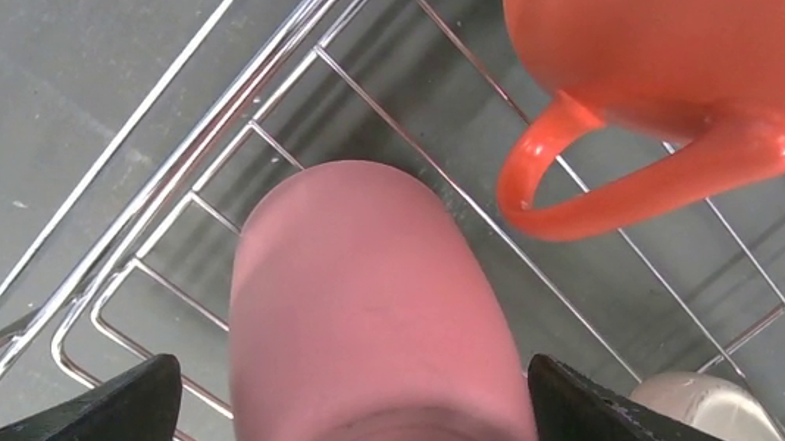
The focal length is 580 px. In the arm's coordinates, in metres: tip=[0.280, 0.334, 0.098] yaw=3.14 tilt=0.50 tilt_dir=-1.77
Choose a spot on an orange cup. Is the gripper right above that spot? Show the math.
Orange cup: at (694, 37)
Spot straight below the gripper: (354, 366)
Error right in the picture ~ 0.056 m
Error up in the picture ~ 0.078 m
Picture right, in the arm's axes = (cos(yaw), sin(yaw)) = (cos(3.14), sin(3.14)) = (-1.000, 0.002)
Picture up, in the arm's axes = (-sin(yaw), cos(yaw)) = (-0.002, -1.000)
Move = error right * picture right + error up * picture up = 0.056 * (-1.000, 0.002) + 0.078 * (-0.002, -1.000) = (-0.056, -0.078) m
Goal = tip + move = (0.280, 0.334) + (-0.056, -0.078) = (0.224, 0.256) m
Distance to move = sqrt((-0.056)**2 + (-0.078)**2) = 0.096 m
Lined up (within 0.02 m)? 0.096 >= 0.02, so no
